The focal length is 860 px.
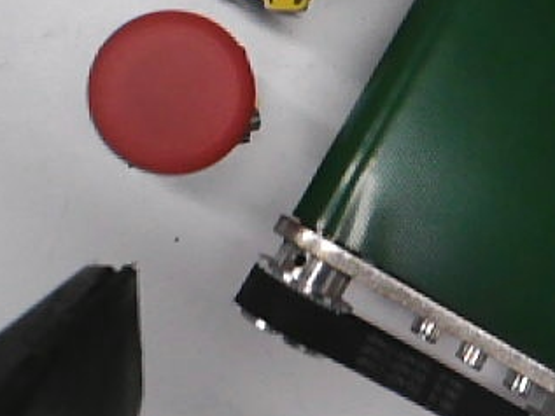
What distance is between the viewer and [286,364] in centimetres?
28.3

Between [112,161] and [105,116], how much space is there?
0.077m

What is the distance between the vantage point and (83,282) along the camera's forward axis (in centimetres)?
11.3

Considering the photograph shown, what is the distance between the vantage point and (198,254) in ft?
0.920

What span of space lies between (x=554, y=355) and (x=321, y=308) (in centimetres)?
6.0

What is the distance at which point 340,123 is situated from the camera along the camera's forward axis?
28.2cm

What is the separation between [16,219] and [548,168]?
0.162 m

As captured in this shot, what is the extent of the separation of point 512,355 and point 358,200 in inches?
2.13

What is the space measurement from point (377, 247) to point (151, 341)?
3.90 inches

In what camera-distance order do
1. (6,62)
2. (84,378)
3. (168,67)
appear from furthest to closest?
(6,62)
(168,67)
(84,378)

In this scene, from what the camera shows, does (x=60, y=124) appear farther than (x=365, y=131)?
Yes

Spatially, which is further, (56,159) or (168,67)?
(56,159)

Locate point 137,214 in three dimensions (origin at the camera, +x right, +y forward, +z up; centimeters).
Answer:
(-4.4, 27.8, -0.2)

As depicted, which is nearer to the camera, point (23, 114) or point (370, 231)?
point (370, 231)

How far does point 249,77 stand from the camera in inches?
8.06

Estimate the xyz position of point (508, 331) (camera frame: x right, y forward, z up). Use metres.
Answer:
(0.057, 0.213, -0.031)

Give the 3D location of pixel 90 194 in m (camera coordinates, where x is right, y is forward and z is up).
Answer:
(-0.058, 0.277, 0.005)

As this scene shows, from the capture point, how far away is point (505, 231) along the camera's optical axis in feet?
0.698

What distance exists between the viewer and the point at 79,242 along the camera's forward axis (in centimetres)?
27.7

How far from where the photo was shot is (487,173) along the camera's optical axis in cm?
21.2

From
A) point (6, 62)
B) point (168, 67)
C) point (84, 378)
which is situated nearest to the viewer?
point (84, 378)

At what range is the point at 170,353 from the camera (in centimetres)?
28.1
